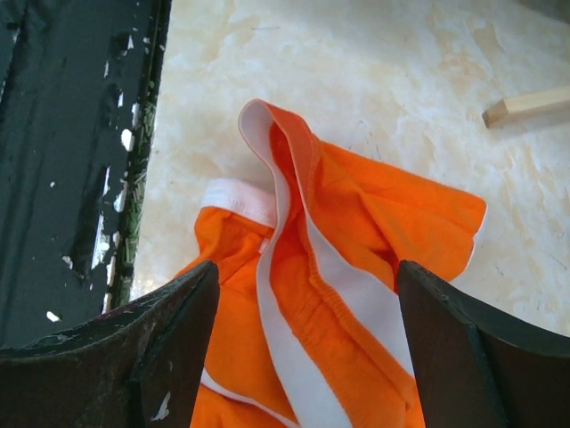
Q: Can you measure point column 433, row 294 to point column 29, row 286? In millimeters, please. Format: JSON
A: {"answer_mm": 181}
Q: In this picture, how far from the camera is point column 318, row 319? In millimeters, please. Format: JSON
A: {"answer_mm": 181}
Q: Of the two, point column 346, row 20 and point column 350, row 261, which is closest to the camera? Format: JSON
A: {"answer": "point column 350, row 261"}
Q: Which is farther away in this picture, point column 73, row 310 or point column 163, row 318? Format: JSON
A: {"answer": "point column 73, row 310"}
